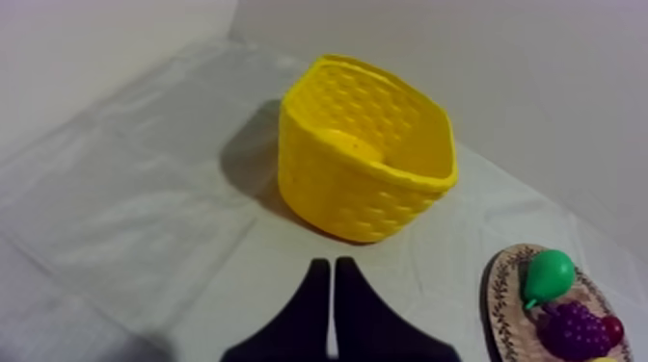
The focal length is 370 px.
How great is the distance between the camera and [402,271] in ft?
1.27

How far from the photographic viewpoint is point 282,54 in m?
0.71

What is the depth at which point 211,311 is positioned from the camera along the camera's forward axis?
0.912 ft

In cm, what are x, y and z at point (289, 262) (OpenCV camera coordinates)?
(-3.2, 7.3, 34.5)

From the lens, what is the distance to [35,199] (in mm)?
280

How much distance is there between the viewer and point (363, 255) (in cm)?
38.6

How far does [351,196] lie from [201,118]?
0.24m

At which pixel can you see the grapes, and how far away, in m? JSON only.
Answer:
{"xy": [576, 328], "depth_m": 0.343}

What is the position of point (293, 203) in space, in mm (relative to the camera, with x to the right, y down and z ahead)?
(-30, 19, 375)

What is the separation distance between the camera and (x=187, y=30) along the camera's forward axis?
0.56 metres

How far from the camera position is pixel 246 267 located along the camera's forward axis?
1.059ft

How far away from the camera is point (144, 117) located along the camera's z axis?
427 millimetres

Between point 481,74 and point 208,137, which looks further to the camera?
point 481,74

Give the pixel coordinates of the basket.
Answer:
[364, 147]

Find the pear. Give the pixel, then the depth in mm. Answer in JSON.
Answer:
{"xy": [548, 276], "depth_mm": 398}

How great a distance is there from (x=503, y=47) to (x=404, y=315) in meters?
0.50

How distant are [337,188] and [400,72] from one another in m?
0.42

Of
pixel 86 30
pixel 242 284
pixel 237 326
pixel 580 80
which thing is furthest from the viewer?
pixel 580 80

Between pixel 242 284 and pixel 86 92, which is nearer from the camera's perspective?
pixel 242 284

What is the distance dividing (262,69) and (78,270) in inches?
18.80
